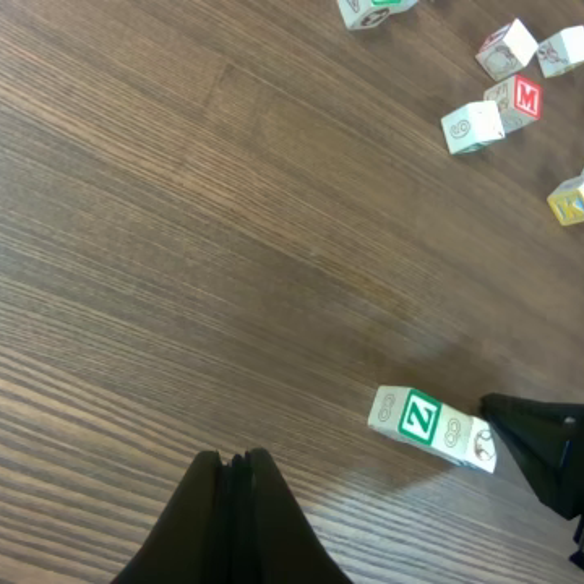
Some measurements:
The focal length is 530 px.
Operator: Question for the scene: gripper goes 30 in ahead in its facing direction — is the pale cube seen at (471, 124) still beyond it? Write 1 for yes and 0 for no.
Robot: 0
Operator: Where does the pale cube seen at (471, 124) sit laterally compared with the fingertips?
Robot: 6.9 in to the right
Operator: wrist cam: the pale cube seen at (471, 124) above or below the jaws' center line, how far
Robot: 0.6 in up
